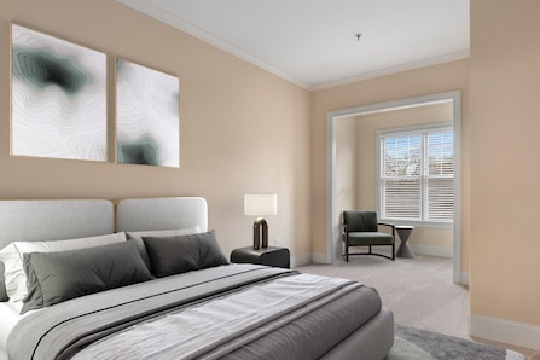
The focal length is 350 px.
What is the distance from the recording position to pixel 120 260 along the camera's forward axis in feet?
8.18

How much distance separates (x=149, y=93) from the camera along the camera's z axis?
11.7 feet

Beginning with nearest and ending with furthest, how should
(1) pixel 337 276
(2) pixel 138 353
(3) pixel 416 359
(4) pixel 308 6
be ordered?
(2) pixel 138 353
(3) pixel 416 359
(4) pixel 308 6
(1) pixel 337 276

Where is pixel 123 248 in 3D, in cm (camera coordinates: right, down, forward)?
(-105, 50, 260)

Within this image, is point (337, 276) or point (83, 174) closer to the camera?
point (83, 174)

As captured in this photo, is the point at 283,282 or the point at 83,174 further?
the point at 83,174

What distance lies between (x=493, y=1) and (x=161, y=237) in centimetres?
344

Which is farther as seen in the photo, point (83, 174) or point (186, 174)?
point (186, 174)

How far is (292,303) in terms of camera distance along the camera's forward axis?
1.95 m

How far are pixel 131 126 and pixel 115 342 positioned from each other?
2.33 m

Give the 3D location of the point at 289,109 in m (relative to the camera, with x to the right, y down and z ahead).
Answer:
(0.32, -1.11, 5.57)

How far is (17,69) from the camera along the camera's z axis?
274 cm

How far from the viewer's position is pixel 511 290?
2.72 metres

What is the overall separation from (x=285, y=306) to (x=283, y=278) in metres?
0.68

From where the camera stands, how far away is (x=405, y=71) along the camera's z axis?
502 cm

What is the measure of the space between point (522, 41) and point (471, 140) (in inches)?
33.4

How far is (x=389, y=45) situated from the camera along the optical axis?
441cm

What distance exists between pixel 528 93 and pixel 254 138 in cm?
315

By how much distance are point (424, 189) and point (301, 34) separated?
4.19 meters

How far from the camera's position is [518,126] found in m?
2.71

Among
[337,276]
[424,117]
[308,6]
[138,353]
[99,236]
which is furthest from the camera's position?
[424,117]

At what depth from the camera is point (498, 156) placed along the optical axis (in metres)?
2.82

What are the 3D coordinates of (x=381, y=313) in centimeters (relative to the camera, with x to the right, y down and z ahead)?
(80, 95, 239)
